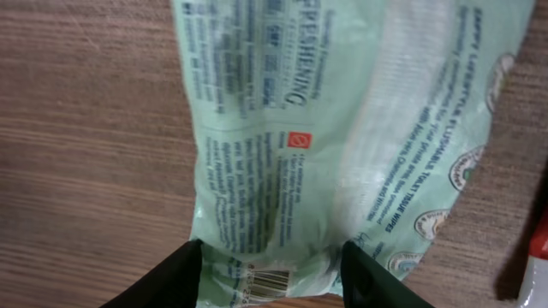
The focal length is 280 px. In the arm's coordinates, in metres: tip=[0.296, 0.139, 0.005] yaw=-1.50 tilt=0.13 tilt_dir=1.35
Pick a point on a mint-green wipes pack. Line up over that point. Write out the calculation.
Mint-green wipes pack: at (343, 111)
Going straight down, the gripper lands at: (271, 251)
Error right in the image: about 0.020 m
Error up in the image: about 0.049 m
Image right, in the arm's axes = (cos(yaw), sin(yaw)) = (cos(-1.50), sin(-1.50)) = (0.071, -0.997)
Image up, in the arm's axes = (-sin(yaw), cos(yaw)) = (0.997, 0.071)
Move = error right * image right + error up * image up = 0.020 * (0.071, -0.997) + 0.049 * (0.997, 0.071) = (0.050, -0.016) m
Target = tip + move = (0.296, 0.139) + (0.050, -0.016) = (0.346, 0.123) m
Length of the move = sqrt(0.050^2 + (-0.016)^2) = 0.052 m
Lined up before the move (within 0.02 m)? 0.052 >= 0.02, so no
